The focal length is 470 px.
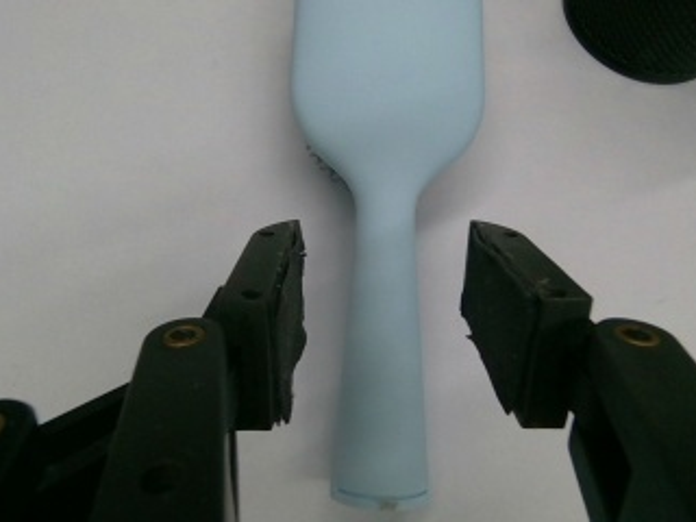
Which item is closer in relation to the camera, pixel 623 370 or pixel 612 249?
pixel 623 370

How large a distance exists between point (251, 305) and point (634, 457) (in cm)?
5.8

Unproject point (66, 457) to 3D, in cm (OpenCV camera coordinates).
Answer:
(-3.9, 2.7, 6.5)

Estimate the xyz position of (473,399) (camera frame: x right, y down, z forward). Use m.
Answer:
(0.047, 0.052, 0.176)

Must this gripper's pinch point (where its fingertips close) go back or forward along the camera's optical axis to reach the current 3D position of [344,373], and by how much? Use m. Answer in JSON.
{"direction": "forward", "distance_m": 0.038}

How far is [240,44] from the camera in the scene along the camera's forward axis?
8.36 inches

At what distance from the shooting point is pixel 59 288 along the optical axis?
0.177 meters

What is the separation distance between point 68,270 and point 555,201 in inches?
7.80

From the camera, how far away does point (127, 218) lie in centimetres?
18.6

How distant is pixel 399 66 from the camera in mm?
169

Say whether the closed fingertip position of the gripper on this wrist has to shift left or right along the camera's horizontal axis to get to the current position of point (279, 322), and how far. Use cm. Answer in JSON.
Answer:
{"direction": "left", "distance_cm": 2.3}

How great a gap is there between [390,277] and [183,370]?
0.099m

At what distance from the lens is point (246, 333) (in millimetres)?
79

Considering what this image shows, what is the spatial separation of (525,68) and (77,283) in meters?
0.213

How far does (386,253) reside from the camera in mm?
160

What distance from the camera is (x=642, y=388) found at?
6.1cm

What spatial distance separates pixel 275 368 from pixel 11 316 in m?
0.143

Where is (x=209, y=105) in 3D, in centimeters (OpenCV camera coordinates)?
(-5.9, -6.7, 20.3)

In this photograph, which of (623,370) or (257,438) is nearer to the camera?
(623,370)

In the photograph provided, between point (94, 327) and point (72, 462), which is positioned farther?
point (94, 327)

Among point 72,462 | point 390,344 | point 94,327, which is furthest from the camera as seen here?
point 94,327

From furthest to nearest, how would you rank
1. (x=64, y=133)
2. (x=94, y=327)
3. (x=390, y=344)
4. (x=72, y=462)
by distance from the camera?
(x=64, y=133), (x=94, y=327), (x=390, y=344), (x=72, y=462)

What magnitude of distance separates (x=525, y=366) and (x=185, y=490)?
5.7 centimetres

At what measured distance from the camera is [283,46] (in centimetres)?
21.3

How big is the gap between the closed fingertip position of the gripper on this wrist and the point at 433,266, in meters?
0.079

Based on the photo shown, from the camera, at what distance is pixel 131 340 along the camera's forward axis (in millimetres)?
174

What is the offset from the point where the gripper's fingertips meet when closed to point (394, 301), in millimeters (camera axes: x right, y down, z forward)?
(4, 6, 42)
